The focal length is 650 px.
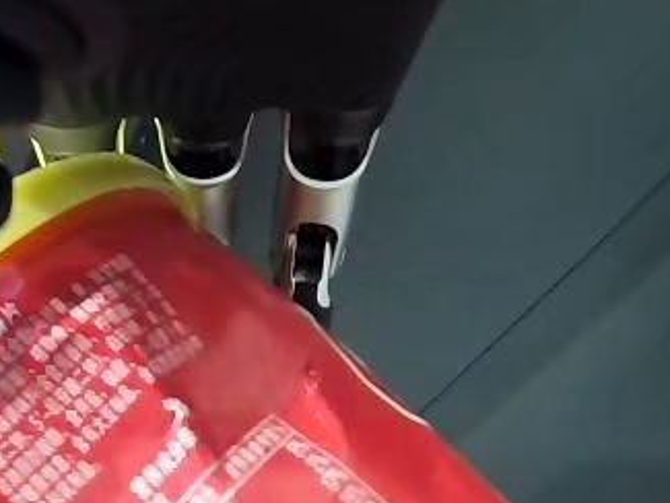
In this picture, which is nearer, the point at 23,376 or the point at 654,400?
the point at 23,376

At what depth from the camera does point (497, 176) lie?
1.444 ft

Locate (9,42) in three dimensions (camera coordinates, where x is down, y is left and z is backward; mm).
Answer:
(-18, 27, -55)

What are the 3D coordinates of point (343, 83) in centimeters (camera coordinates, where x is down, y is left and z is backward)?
(-2.1, 0.0, -9.1)

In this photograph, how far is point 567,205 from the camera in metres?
0.443

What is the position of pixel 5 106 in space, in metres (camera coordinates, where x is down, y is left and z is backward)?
(-0.013, 0.029, -0.056)

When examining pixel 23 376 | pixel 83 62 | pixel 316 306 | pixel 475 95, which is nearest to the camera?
pixel 83 62

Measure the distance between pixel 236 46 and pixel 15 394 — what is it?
0.056 metres

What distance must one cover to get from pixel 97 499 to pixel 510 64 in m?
0.377

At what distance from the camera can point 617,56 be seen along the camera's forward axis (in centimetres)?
41.0

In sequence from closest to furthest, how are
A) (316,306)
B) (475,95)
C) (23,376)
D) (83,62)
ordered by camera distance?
1. (83,62)
2. (23,376)
3. (316,306)
4. (475,95)

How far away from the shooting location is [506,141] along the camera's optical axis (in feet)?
1.415

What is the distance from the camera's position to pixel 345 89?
0.092m

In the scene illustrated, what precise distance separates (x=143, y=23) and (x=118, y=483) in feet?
0.181

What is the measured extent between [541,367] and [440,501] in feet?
1.330

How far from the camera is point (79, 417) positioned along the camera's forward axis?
0.083m

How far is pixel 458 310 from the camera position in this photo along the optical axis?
476mm

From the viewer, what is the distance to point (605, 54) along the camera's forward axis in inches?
16.16

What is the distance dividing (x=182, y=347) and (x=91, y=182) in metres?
0.039

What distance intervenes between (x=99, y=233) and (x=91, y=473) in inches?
1.55

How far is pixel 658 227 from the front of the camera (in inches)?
17.19

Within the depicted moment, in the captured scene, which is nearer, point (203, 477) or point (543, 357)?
point (203, 477)

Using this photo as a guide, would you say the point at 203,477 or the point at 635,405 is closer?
the point at 203,477
